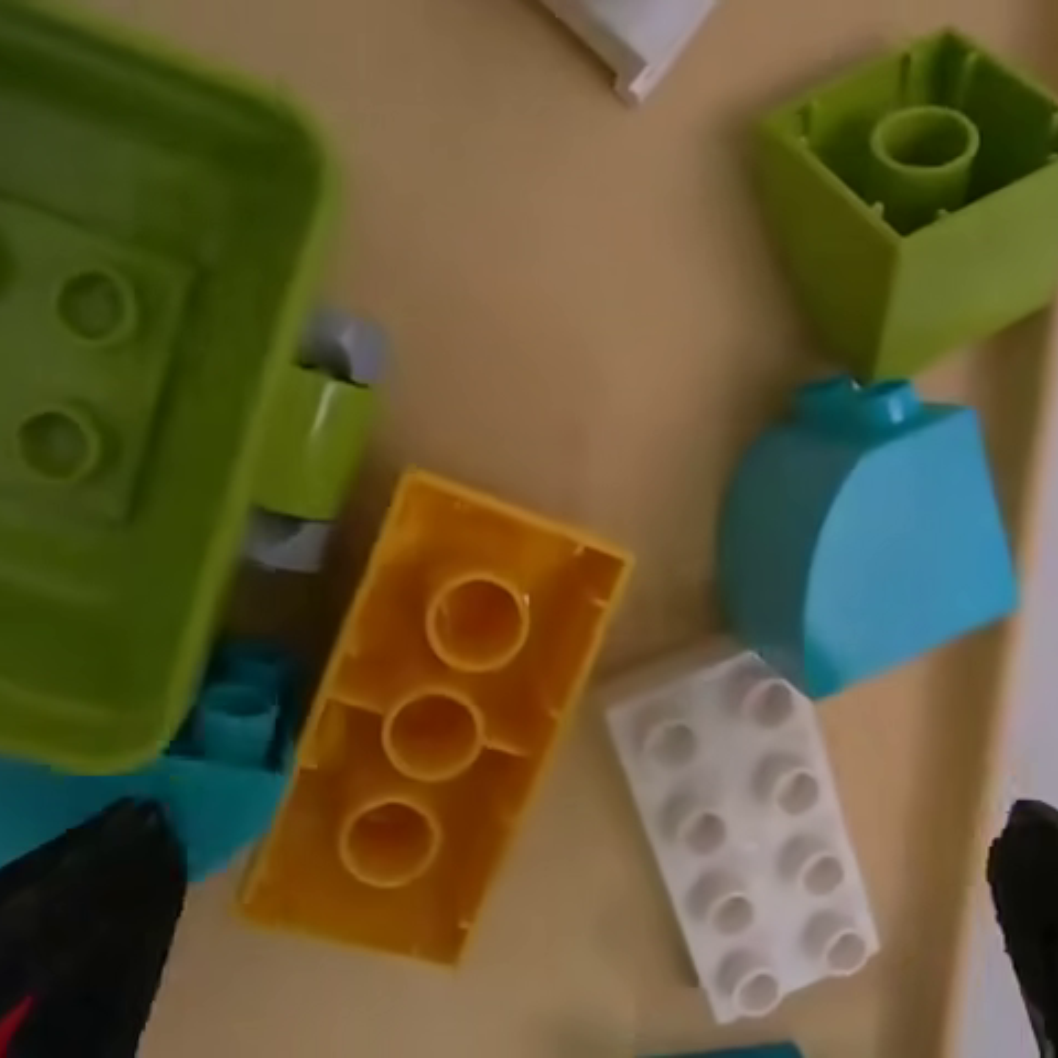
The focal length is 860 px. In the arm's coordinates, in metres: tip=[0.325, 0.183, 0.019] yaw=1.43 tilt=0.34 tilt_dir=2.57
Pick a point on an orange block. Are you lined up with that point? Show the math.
Orange block: at (486, 600)
Going straight down, the gripper lands at: (562, 789)
Offset right in the image ≈ -0.008 m
Offset up in the image ≈ 0.024 m
Image right, in the arm's axes = (cos(yaw), sin(yaw)) = (cos(1.43), sin(1.43)) = (0.140, 0.990)
Image up, in the arm's axes = (-sin(yaw), cos(yaw)) = (-0.990, 0.140)
Move = offset right × image right + offset up × image up = -0.008 × (0.140, 0.990) + 0.024 × (-0.990, 0.140) = (-0.025, -0.005) m
Target = tip + move = (0.325, 0.183) + (-0.025, -0.005) = (0.300, 0.178) m
Length of the move = √((-0.025)² + (-0.005)²) = 0.025 m
Lined up (within 0.02 m)? 0.025 ≥ 0.02, so no
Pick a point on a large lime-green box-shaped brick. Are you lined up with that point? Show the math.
Large lime-green box-shaped brick: at (926, 181)
Going straight down, the gripper lands at: (562, 789)
Offset right in the image ≈ 0.049 m
Offset up in the image ≈ 0.078 m
Image right, in the arm's axes = (cos(yaw), sin(yaw)) = (cos(1.43), sin(1.43)) = (0.140, 0.990)
Image up, in the arm's axes = (-sin(yaw), cos(yaw)) = (-0.990, 0.140)
Move = offset right × image right + offset up × image up = 0.049 × (0.140, 0.990) + 0.078 × (-0.990, 0.140) = (-0.070, 0.059) m
Target = tip + move = (0.325, 0.183) + (-0.070, 0.059) = (0.255, 0.242) m
Length of the move = √((-0.070)² + 0.059²) = 0.092 m
Lined up (within 0.02 m)? 0.092 ≥ 0.02, so no
